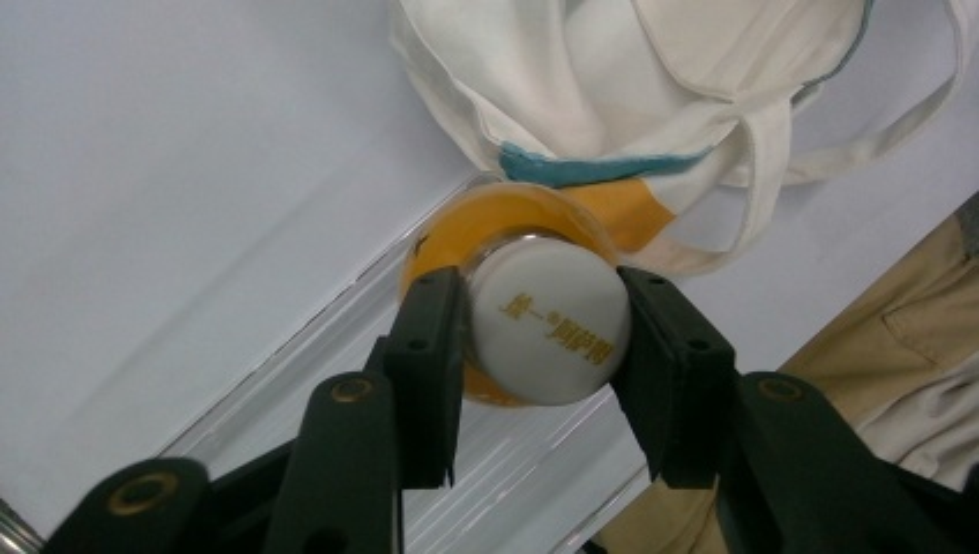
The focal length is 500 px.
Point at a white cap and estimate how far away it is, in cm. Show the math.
Position in the image: (548, 326)
Opposite edges: (549, 238), (549, 405)
Span in the image = 405 − 238 = 167 px
True span ≈ 3.1 cm
Depth = focal length × true span ÷ span in the image = 500 × 3.1 ÷ 167 = 9.3 cm
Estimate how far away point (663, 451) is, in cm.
7.8
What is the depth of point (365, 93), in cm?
28.5
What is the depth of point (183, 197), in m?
0.28
